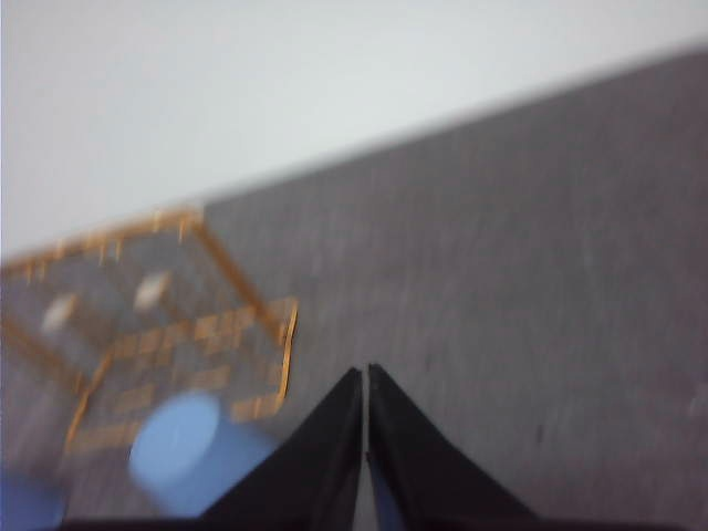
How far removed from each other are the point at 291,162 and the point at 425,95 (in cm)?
23.2

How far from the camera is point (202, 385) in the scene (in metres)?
0.48

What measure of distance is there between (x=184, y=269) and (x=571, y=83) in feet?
1.94

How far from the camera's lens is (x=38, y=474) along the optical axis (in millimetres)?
465

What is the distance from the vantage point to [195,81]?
28.44 inches

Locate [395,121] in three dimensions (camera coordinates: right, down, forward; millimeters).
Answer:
(48, -214, 749)

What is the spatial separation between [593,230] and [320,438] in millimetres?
435

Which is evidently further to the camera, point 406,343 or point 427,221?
point 427,221

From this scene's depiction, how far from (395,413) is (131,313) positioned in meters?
0.60

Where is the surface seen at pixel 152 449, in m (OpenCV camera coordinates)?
(-0.122, 0.107, 0.291)

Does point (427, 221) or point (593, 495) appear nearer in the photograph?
point (593, 495)

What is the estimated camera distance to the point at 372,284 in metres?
0.51

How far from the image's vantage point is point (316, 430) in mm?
92

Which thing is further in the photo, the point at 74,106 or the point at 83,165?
the point at 83,165

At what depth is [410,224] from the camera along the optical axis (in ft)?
1.87

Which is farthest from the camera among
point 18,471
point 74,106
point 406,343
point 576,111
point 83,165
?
point 83,165

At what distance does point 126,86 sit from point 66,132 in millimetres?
135

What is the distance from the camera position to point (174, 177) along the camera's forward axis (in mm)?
824

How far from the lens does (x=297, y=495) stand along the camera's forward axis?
72mm

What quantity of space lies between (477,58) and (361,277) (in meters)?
0.37

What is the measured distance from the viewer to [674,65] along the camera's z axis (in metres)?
0.65

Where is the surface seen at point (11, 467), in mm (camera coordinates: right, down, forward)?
(-342, 198, 484)

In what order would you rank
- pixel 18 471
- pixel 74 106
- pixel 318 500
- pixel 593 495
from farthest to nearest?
1. pixel 74 106
2. pixel 18 471
3. pixel 593 495
4. pixel 318 500
